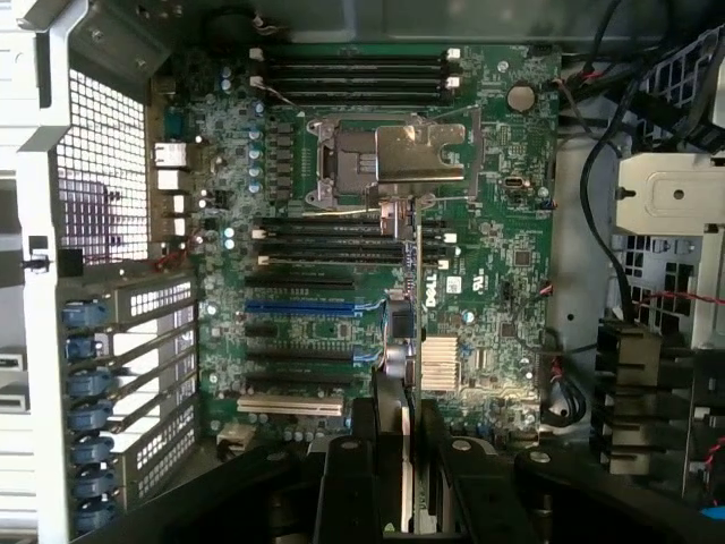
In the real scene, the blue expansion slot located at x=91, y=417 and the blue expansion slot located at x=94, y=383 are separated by 1.9 cm, point to point.
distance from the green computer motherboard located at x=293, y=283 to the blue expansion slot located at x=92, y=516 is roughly 19.6 cm
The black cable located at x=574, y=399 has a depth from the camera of 35.3 cm.
